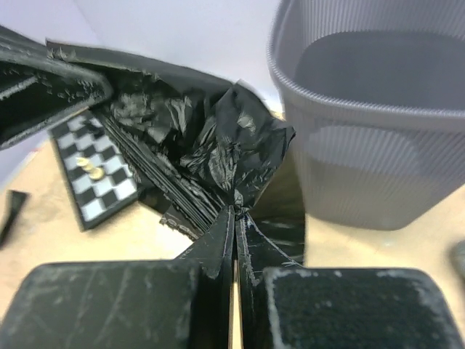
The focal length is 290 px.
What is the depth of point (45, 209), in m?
0.592
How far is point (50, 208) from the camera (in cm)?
59.1
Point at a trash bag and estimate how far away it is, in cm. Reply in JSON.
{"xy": [199, 136], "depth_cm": 15.6}
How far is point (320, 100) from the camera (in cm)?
21.9
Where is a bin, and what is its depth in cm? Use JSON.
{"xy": [367, 72], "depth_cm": 43.5}
